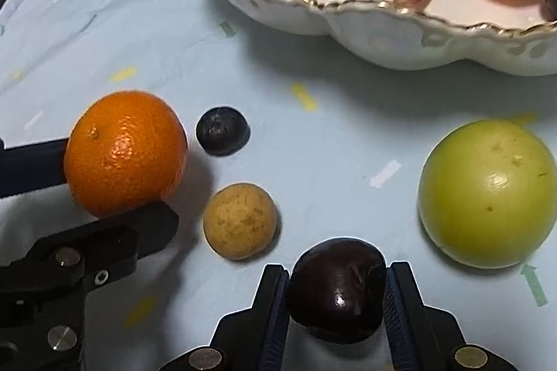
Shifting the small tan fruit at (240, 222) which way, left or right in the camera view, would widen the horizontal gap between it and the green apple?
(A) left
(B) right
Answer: A
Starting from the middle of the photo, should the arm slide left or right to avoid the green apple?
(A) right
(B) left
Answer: B
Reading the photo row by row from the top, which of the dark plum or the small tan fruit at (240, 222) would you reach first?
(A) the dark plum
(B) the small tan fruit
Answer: B
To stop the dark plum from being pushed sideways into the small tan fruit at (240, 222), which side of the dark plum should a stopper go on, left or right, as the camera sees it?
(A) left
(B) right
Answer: A
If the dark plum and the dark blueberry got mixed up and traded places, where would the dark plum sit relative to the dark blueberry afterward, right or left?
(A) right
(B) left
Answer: B
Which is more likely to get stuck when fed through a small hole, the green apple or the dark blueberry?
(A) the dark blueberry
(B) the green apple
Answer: B
